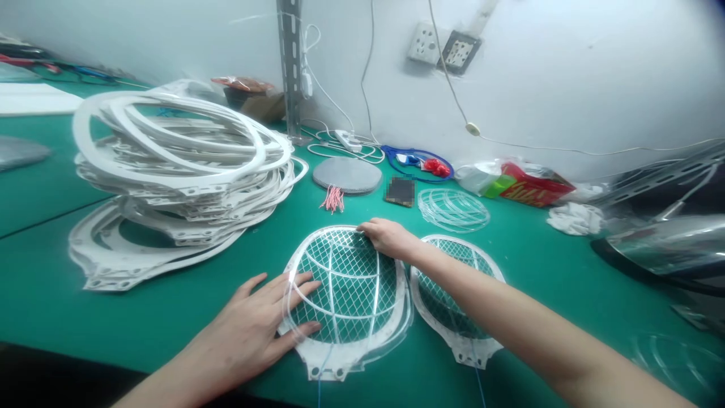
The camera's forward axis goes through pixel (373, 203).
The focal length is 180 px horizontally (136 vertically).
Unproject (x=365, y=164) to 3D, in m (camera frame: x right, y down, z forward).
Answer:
(-0.025, -0.161, 0.559)

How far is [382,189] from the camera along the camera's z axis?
480 millimetres

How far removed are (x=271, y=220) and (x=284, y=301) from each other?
0.601ft

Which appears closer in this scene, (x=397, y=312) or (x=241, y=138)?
(x=397, y=312)

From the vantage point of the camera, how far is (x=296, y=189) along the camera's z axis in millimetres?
397

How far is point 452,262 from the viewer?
0.238m

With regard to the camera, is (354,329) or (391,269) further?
(391,269)

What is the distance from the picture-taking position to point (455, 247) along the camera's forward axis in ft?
1.236

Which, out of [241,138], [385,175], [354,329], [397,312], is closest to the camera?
[354,329]

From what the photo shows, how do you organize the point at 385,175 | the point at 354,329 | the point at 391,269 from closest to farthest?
the point at 354,329 → the point at 391,269 → the point at 385,175

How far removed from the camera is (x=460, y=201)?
21.51 inches

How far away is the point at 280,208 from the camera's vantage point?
346 mm

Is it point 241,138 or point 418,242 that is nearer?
point 418,242

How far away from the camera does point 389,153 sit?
672mm

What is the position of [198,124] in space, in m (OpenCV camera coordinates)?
(-0.336, -0.199, 0.339)

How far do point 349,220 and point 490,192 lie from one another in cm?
51.0

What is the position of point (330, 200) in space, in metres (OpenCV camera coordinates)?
(-0.093, -0.009, 0.388)

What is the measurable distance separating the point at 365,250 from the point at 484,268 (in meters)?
0.242

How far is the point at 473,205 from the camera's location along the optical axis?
0.532m

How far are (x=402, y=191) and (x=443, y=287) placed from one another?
1.122ft

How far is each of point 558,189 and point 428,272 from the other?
26.87 inches

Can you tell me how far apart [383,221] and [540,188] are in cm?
62.4

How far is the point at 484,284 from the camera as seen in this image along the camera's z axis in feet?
0.696
